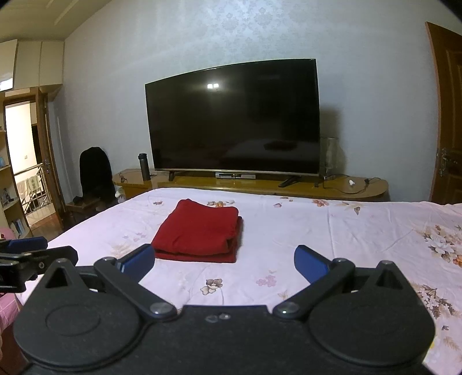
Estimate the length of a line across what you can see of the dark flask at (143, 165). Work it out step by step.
True span ≈ 21.7 cm
Opposite edges: (141, 152), (146, 181)
Apparent span = √((146 - 141)² + (181 - 152)²) = 29 px
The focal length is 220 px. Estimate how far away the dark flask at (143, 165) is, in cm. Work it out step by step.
Depth = focal length × true span / apparent span = 220 × 21.7 / 29 = 164.6 cm
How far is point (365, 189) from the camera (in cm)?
112.1
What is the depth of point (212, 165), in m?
1.416
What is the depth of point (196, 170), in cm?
147.6
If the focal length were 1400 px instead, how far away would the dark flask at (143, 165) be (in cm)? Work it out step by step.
Depth = focal length × true span / apparent span = 1400 × 21.7 / 29 = 1047.6 cm
